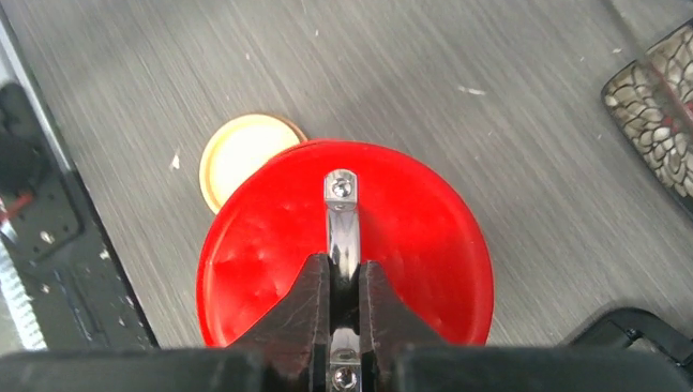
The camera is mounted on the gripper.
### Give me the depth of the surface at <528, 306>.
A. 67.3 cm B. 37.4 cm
B

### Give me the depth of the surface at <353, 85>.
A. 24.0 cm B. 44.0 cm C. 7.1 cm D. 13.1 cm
B

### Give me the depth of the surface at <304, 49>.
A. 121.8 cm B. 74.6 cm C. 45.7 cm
C

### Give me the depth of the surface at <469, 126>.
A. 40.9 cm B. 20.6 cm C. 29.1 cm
A

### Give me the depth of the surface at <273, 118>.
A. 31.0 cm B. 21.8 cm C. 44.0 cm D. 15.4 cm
C

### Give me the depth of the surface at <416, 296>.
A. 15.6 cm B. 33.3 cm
A

